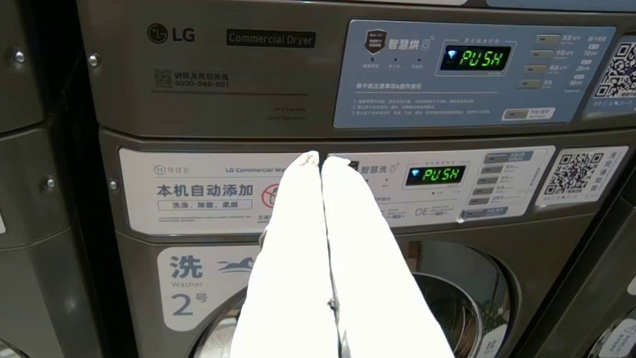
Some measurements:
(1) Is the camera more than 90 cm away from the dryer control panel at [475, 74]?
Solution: No.
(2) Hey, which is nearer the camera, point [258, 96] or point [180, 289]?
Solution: point [258, 96]
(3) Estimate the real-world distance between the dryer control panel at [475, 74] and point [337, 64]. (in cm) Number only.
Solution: 14.2
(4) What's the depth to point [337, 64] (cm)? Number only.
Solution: 42.6
